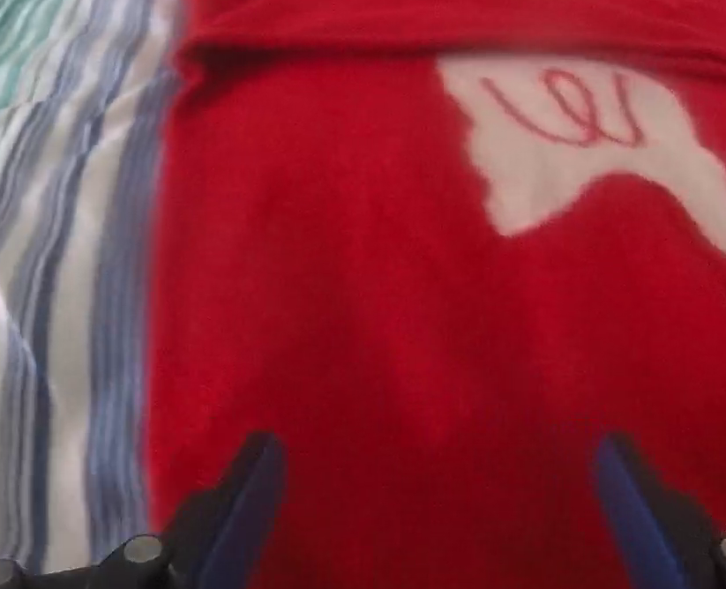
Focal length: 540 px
Please tell me the depth of the red sweater located at <532, 349> as seen from the camera. Tell me briefly. Answer: Approximately 5.8 inches.
How far does the camera sit from the spot at <259, 337>? Tell me briefly. Answer: That's 6.0 inches.
Which is farther from the spot the photo was taken from, the spot at <490, 181> or the spot at <551, 316>? Tell me briefly. Answer: The more distant is the spot at <490, 181>.
How far off is the spot at <632, 272> from whoever took this picture? Tell me briefly. Answer: Around 6.2 inches.
What depth would a depth sensor at the camera report for the spot at <284, 57>? Tell me briefly. Answer: The camera is 8.9 inches from the spot at <284, 57>.
camera to the spot at <42, 503> distance pls
Tell me briefly. Answer: It's about 4.9 inches away.
Depth to the spot at <699, 130>, please. Tell me briefly. Answer: Depth: 7.9 inches.
